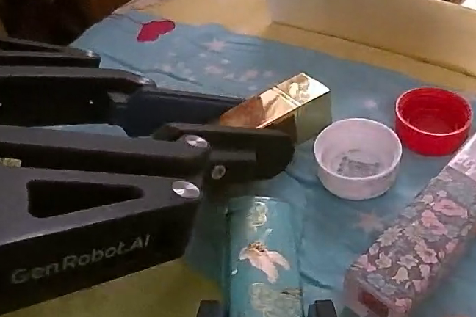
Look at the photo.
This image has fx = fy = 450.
Would a coin placed midway between the red cap at (435,120) and the white cap at (358,153) be on the left of the white cap at (358,153) in the photo? -> no
From the camera's view, a person staring at the white cap at (358,153) hears 'look at the red cap at (435,120)'. Which way do they turn, left or right? -> right
